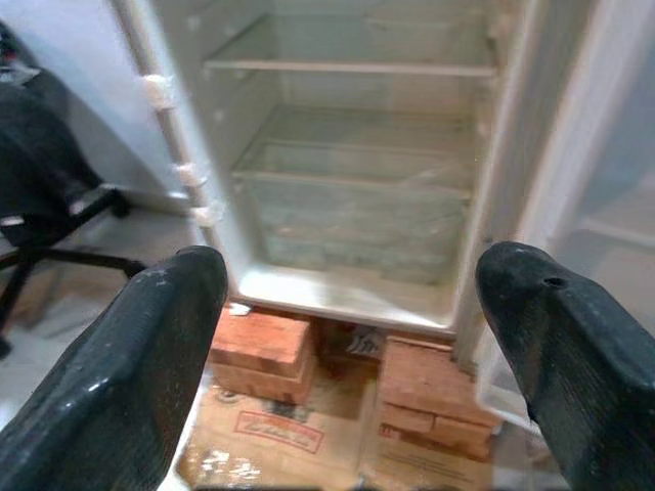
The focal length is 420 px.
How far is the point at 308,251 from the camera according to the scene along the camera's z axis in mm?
776

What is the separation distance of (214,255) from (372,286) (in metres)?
0.673

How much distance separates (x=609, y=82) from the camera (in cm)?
27.9

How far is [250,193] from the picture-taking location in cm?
70.8

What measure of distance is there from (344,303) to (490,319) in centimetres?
65.1

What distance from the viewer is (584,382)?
0.064 meters

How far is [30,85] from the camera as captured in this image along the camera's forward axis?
99.8 cm

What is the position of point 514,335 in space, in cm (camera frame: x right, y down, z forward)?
(3.8, 1.9, 8.7)

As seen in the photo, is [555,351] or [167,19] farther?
[167,19]

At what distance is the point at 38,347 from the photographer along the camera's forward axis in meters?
0.986

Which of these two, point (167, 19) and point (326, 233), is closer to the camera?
point (167, 19)

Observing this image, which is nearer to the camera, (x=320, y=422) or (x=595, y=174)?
(x=595, y=174)

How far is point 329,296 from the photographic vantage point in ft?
2.480

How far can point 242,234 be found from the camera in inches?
29.01

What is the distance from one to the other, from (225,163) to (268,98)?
0.188 meters

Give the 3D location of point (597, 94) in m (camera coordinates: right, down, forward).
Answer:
(0.187, -0.106, 0.292)

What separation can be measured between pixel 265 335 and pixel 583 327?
733 millimetres
